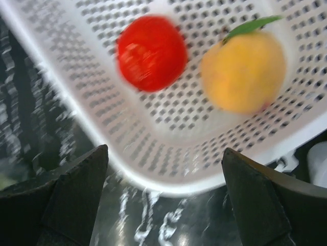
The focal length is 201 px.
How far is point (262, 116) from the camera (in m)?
0.216
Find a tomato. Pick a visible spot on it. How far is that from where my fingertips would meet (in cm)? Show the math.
Where the fingertips would meet: at (162, 151), depth ≈ 14.9 cm
Tomato: at (152, 53), depth ≈ 18.7 cm
Forward = object depth - fingertip depth = 18.7 - 14.9 = 3.8 cm
Right of the fingertips ≈ -1.1 cm
Down from the fingertips ≈ -8.7 cm
Total distance = √(forward² + right² + down²) = √(3.8² + (-1.1)² + (-8.7)²) = 9.6 cm
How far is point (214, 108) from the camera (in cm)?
24.9
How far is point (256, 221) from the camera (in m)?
0.092
